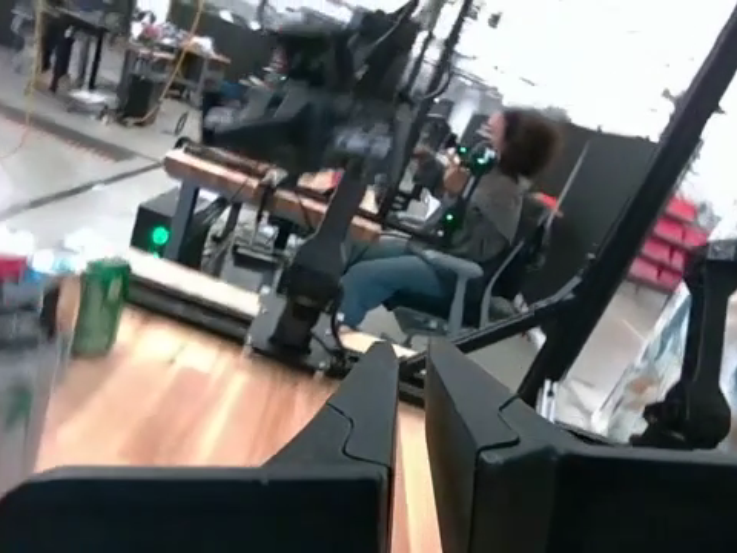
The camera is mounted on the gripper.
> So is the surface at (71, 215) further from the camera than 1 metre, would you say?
Yes.
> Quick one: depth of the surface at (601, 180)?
~3.62 metres.
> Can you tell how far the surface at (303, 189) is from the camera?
~1.83 metres.
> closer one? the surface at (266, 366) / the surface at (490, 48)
The surface at (266, 366).
